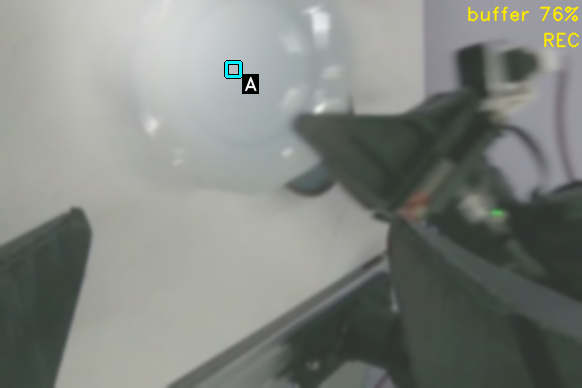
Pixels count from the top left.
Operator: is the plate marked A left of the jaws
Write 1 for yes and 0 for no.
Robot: 1
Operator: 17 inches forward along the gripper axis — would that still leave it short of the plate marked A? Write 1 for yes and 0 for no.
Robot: 0
